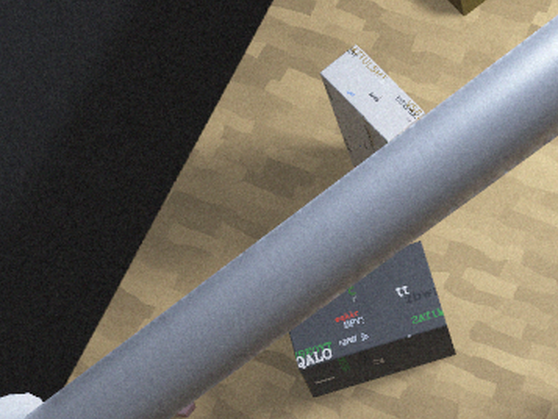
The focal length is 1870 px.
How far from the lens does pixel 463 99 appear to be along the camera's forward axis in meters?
1.03

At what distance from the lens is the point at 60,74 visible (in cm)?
189.1

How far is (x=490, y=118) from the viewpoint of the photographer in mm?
1021

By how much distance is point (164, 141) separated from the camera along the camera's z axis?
2.17 metres

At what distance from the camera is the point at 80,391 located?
112.8 centimetres

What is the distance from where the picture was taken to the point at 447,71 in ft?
5.51

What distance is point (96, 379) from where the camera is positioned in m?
1.12

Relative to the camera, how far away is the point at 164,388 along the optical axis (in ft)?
3.63

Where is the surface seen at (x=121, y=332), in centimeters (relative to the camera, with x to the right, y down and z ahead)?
(-13.8, 10.7, 163.3)

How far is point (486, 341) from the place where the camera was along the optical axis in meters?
1.56
